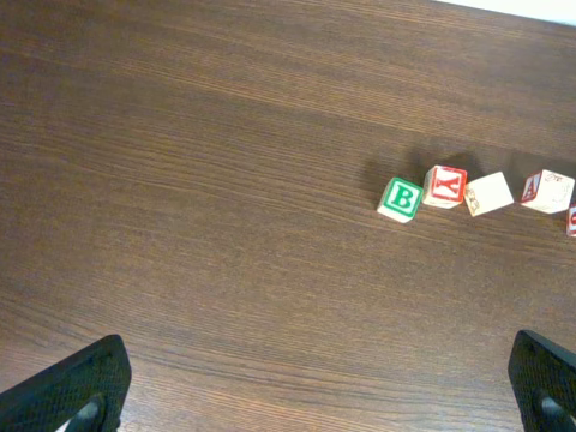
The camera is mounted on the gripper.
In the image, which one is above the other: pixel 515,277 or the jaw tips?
Pixel 515,277.

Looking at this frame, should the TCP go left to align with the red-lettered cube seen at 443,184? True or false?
False.

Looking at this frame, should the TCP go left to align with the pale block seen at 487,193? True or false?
False.

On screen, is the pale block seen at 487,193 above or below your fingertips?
Above.

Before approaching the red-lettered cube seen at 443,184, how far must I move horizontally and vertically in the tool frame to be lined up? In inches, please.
Right by 4.3in and down by 2.2in.

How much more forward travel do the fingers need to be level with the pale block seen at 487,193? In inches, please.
10.0in.

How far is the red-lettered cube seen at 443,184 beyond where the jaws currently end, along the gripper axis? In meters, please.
0.258m.

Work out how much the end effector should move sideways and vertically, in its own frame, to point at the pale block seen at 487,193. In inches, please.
Right by 5.9in and down by 2.5in.

